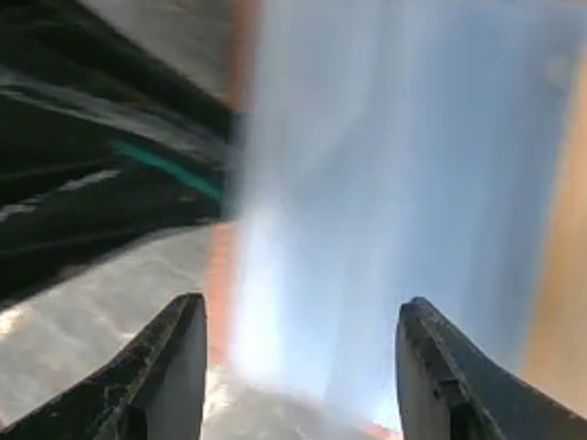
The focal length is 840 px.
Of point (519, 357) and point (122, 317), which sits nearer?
point (519, 357)

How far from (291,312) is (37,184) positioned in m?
0.076

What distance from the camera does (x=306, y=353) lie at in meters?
0.210

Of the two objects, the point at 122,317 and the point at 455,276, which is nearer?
the point at 455,276

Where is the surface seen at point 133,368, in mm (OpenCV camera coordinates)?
(-21, 19, 108)

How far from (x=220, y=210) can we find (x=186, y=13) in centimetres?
5.7

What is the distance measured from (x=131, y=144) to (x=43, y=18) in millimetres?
29

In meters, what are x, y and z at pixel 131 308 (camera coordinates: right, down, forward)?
(-0.047, 0.026, 0.244)

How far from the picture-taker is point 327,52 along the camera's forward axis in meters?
0.190

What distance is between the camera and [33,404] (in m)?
0.278

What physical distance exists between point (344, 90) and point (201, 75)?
4.3cm

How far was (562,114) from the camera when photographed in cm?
16.2

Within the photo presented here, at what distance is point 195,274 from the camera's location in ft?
0.746

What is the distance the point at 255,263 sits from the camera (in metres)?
0.214

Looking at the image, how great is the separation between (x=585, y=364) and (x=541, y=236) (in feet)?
0.088

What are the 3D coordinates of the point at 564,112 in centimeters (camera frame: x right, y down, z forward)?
(5.3, -2.1, 16.2)

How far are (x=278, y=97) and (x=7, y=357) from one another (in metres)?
0.144

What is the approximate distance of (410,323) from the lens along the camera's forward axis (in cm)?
12.8

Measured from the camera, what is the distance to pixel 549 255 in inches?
6.52

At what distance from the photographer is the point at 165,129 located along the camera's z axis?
6.54 inches
